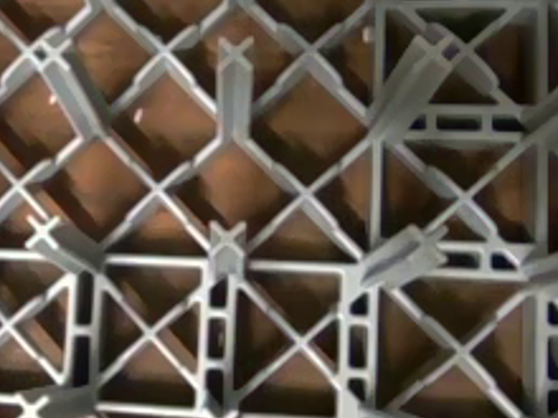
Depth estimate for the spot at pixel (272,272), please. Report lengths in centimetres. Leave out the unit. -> 31.1
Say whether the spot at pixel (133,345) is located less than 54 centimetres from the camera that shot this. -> yes
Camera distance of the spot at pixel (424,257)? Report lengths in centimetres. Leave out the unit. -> 23.8
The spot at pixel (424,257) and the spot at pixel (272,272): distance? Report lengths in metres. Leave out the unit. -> 0.084
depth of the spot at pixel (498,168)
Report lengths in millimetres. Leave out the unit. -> 318
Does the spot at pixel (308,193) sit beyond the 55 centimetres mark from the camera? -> no
